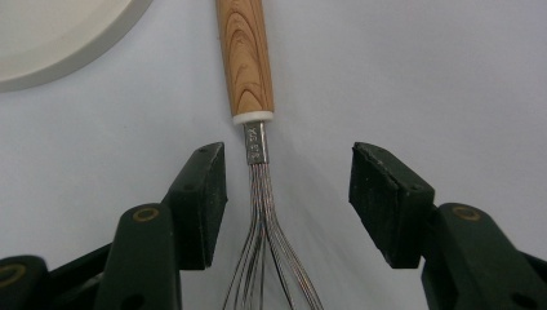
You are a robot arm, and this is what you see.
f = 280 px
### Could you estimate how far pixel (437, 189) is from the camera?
15.1cm.

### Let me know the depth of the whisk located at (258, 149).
13.6cm.

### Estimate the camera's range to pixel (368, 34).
15.2cm.

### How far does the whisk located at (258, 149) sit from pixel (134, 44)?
9.0cm.

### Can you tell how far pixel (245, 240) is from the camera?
15.0cm.

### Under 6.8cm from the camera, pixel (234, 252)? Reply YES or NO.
NO.

